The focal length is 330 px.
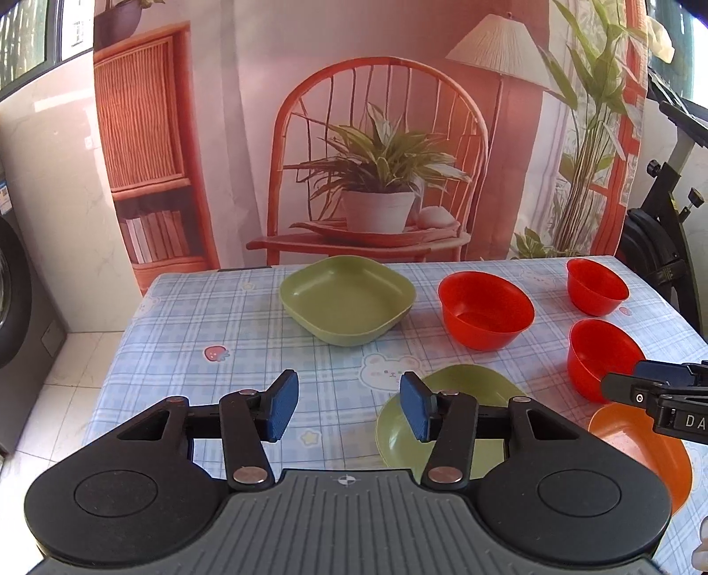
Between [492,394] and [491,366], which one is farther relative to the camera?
[491,366]

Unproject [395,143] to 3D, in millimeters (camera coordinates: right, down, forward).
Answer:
(84, -271, 528)

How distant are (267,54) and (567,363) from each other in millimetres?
611

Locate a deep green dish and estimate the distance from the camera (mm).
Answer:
[348,299], 414 mm

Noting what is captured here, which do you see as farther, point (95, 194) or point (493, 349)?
point (95, 194)

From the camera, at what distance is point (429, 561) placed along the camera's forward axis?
1.46 inches

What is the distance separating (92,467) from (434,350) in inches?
13.38

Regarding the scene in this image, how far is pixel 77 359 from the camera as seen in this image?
0.936m

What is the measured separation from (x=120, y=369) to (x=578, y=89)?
93.0cm

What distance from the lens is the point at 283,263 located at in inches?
25.80

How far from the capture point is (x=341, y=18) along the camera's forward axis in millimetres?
381

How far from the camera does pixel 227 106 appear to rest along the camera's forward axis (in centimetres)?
44.8

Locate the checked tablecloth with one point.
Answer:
[213,319]

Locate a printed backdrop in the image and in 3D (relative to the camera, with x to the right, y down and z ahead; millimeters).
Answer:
(381, 133), at (59, -283, 515)

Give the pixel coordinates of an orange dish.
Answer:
(651, 447)

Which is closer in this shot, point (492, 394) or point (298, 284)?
point (492, 394)

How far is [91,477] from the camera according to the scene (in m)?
0.046

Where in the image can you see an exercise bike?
(668, 199)

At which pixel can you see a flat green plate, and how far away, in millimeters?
(472,380), 287 millimeters

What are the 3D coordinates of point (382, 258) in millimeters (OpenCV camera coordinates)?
(71, -81, 661)

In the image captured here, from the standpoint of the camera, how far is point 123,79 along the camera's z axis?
14.59 inches

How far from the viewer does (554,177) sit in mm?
599

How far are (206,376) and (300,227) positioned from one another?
1.229ft
